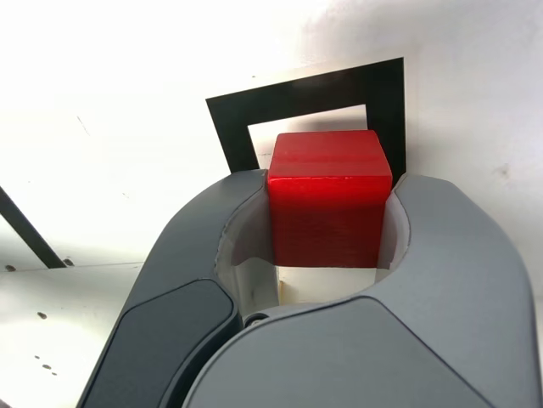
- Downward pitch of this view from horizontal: 54°
